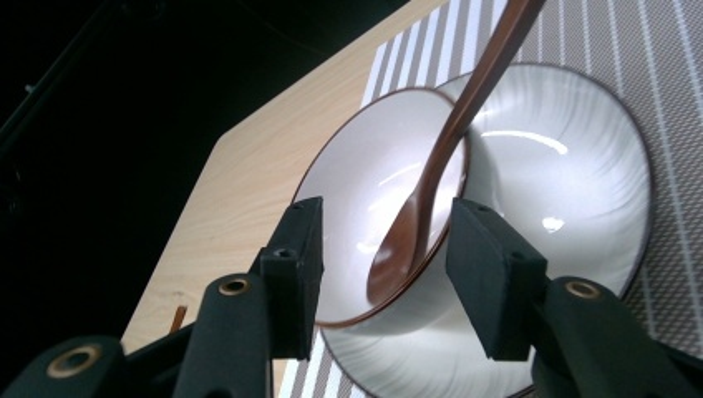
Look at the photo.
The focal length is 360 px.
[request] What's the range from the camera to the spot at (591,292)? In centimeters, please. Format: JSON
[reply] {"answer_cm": 6.6}
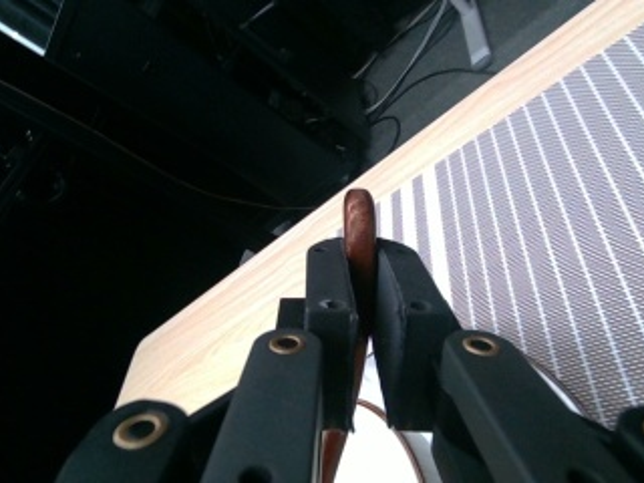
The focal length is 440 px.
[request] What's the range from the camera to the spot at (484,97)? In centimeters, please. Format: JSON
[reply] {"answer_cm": 33.8}
